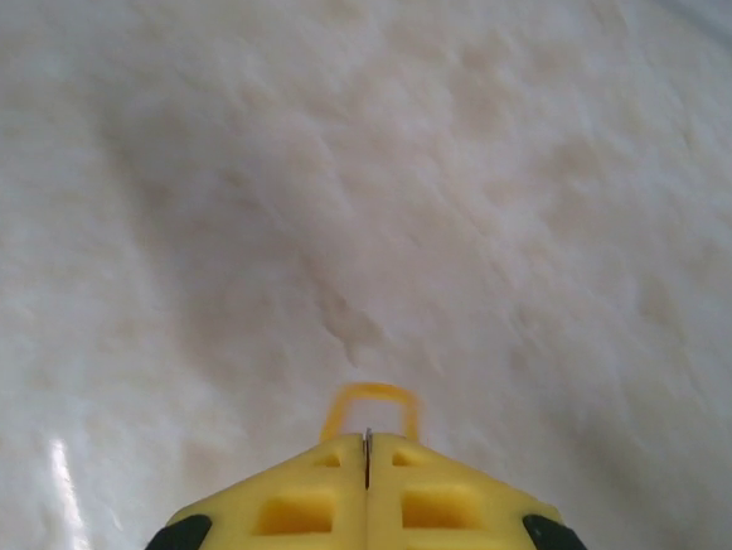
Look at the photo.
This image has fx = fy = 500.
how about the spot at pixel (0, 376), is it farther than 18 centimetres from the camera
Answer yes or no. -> Yes.
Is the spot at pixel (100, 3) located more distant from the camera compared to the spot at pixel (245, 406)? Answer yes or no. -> Yes.
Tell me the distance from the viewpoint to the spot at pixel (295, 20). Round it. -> Approx. 46 centimetres.
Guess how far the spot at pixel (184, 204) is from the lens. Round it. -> Approx. 36 centimetres.
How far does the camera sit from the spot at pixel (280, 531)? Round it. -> Approx. 7 centimetres.
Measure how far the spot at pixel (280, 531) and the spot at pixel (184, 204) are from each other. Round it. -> Approx. 32 centimetres.
